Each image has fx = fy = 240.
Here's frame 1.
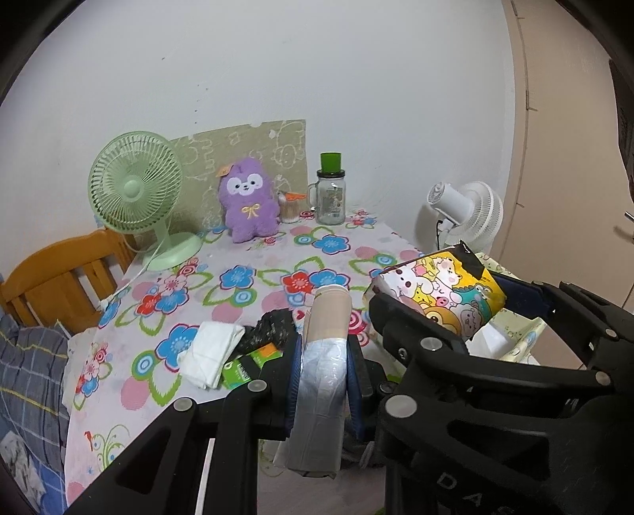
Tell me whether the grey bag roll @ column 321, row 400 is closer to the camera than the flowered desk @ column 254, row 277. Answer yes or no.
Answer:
yes
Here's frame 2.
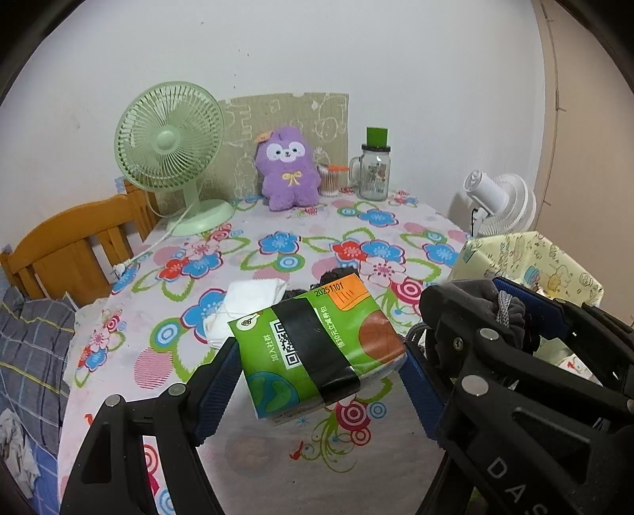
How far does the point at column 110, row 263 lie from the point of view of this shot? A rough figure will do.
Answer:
approximately 57 cm
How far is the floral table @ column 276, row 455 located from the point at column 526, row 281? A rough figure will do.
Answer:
approximately 41 cm
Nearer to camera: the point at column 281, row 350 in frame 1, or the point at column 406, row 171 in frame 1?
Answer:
the point at column 281, row 350 in frame 1
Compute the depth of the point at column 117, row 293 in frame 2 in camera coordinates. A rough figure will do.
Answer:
approximately 31 cm
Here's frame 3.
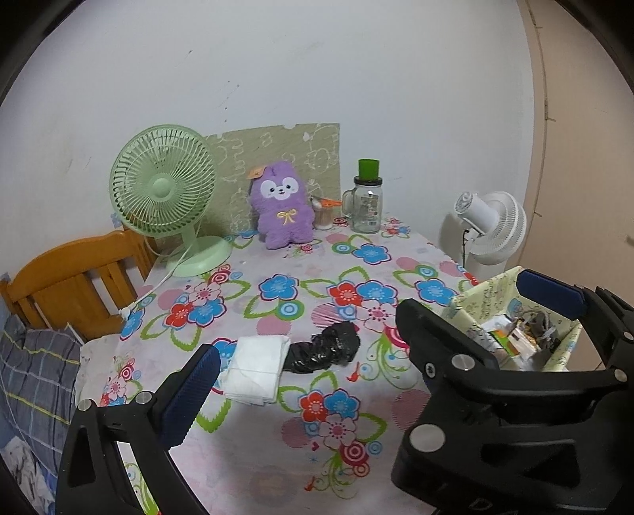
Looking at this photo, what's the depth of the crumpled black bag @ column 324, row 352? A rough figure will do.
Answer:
approximately 28 cm
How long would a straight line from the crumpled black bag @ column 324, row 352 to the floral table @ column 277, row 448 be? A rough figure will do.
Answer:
approximately 13 cm
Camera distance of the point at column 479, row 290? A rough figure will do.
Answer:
approximately 26 cm
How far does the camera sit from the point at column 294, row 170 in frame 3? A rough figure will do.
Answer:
approximately 58 cm
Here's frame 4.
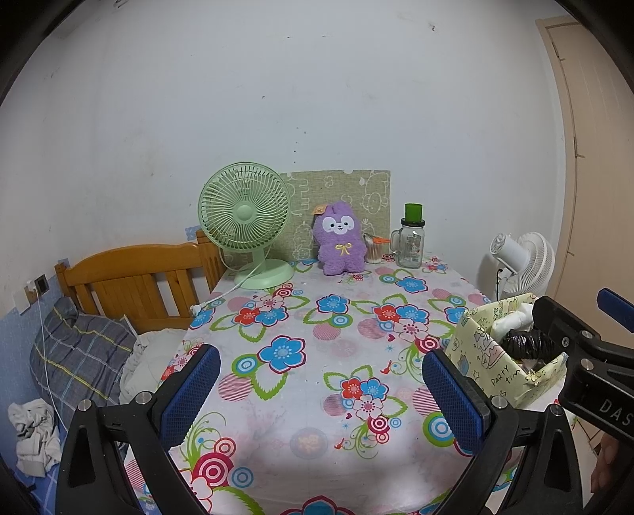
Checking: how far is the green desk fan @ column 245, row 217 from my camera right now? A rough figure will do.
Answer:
approximately 50 cm
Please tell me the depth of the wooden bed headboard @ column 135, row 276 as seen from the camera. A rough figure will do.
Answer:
approximately 73 cm
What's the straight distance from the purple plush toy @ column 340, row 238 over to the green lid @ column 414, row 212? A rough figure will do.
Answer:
approximately 22 cm
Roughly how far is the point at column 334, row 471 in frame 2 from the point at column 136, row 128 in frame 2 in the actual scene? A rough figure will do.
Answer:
approximately 54 cm
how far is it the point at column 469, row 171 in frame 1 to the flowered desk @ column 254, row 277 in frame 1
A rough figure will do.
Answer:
approximately 98 cm
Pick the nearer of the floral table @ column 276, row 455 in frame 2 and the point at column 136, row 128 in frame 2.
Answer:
the floral table @ column 276, row 455 in frame 2
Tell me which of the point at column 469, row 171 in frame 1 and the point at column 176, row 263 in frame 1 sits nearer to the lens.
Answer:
the point at column 176, row 263 in frame 1
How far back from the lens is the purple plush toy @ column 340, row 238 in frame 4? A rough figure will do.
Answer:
approximately 67 cm
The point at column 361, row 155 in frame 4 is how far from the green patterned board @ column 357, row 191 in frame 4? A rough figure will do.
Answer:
approximately 12 cm
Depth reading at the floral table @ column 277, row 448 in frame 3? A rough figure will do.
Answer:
approximately 21 cm
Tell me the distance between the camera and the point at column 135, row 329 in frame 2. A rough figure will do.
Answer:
approximately 25 cm
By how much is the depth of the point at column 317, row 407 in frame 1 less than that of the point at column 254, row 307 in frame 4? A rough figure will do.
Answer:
46 cm
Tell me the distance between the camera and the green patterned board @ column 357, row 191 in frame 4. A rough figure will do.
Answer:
approximately 73 cm
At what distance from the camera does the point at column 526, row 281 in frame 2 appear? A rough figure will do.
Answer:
approximately 29 cm
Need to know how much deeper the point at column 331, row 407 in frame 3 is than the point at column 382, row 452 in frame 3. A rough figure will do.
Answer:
approximately 5 cm
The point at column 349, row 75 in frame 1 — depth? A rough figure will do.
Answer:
approximately 53 cm
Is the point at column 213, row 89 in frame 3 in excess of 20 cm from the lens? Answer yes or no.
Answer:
yes
